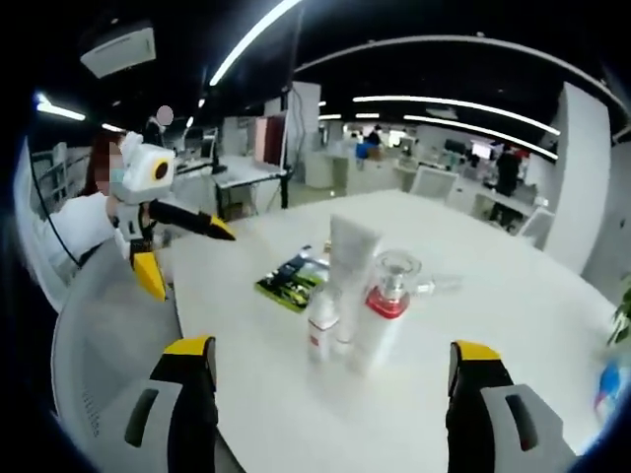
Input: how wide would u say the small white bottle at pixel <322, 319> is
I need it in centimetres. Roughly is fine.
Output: Approx. 3 cm.
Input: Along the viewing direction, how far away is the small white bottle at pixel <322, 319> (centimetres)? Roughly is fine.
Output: Approx. 21 cm.
